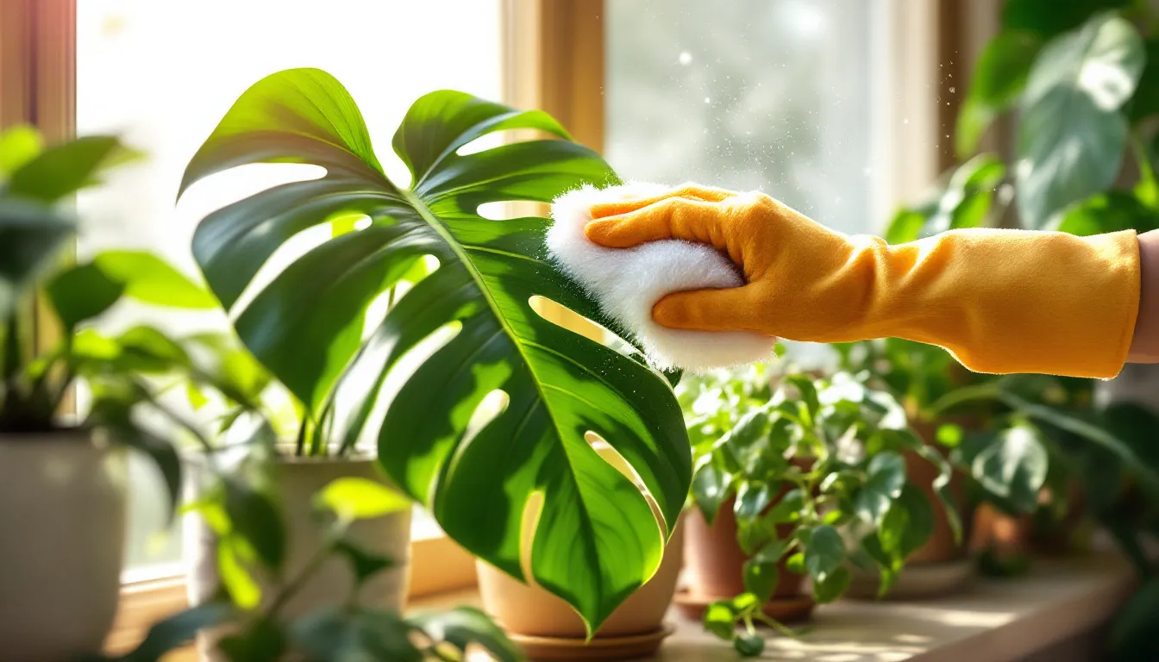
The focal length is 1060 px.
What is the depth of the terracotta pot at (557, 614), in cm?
85.6
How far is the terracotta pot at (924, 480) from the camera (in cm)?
120.2
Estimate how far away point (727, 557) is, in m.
1.00
